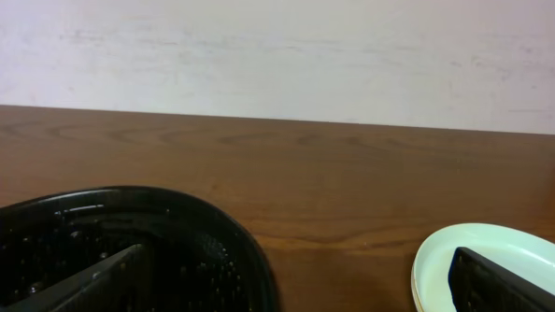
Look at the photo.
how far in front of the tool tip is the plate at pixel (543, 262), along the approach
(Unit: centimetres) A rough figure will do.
16cm
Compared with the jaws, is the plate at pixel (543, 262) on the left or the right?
Right
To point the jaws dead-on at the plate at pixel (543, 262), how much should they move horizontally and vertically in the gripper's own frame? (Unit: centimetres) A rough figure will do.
Right by 25cm, then down by 14cm
